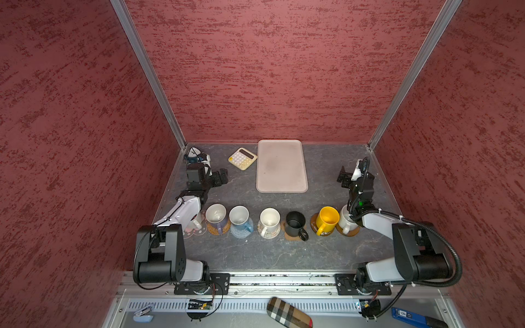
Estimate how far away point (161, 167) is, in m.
1.06
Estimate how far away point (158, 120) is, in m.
1.02
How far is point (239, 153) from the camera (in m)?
1.17
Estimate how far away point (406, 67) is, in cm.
90.1
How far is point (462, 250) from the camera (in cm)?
68.5
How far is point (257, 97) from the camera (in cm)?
101.4
